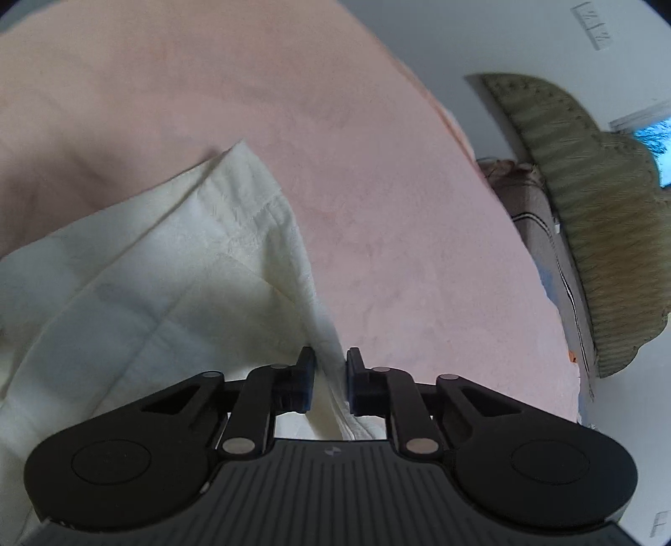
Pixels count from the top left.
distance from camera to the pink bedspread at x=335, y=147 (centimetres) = 21.0
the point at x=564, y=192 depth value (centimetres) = 106.4
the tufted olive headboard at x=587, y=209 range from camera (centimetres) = 104.2
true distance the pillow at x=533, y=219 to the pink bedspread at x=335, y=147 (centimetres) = 90.3
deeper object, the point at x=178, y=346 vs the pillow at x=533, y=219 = pillow at x=533, y=219
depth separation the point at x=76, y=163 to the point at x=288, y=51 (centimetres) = 9.6
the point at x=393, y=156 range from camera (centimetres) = 25.3
